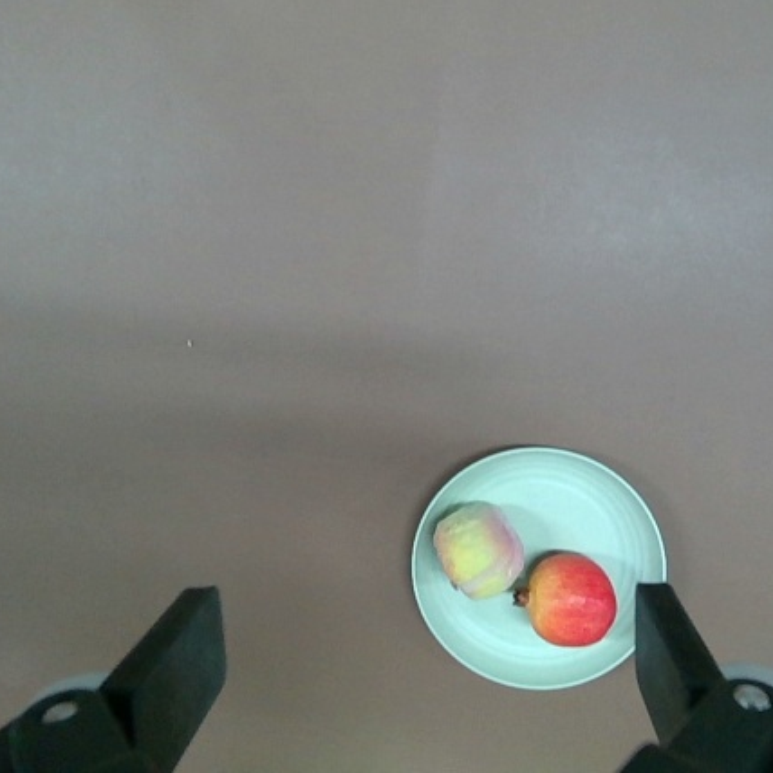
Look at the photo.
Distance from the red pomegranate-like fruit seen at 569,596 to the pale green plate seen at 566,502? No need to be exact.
Around 8 centimeters.
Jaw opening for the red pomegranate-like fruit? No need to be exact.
Around 8 centimeters.
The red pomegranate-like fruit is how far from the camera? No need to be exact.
Around 57 centimeters.
